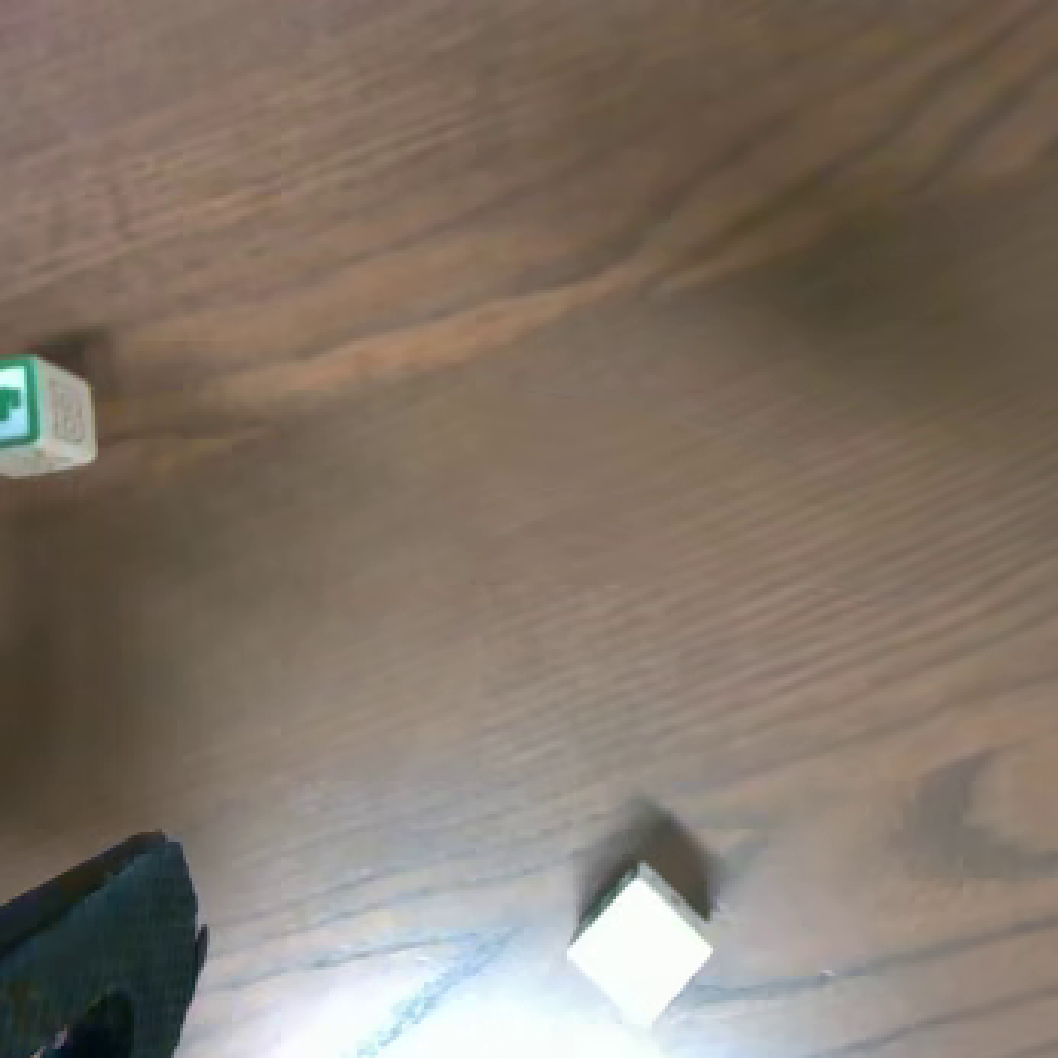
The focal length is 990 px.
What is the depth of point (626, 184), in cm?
34.3
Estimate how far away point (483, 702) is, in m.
0.32
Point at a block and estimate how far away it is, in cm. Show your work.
Location: (16, 397)
Edge pixels: (13, 357), (26, 475)
Apparent span = sqrt((26 - 13)^2 + (475 - 357)^2) = 119 px
Actual span ≈ 3.8 cm
Depth = focal length * actual span / apparent span = 990 * 3.8 / 119 = 31.6 cm
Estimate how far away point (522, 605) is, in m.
0.33
